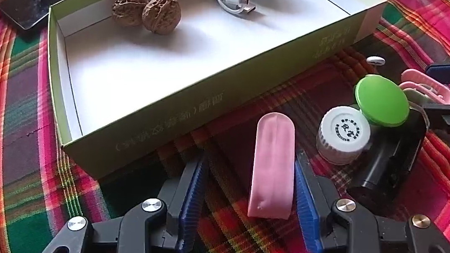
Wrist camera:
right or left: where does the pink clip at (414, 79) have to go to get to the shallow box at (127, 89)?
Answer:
left
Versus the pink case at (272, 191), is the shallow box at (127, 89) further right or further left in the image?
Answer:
left
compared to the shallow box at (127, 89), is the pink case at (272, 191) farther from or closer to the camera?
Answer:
closer
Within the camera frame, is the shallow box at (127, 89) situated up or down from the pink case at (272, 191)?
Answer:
up
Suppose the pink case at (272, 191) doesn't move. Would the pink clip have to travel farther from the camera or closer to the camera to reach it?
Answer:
closer
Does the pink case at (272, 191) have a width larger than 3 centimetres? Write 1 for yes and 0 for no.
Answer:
0
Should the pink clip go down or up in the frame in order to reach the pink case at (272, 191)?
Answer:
down
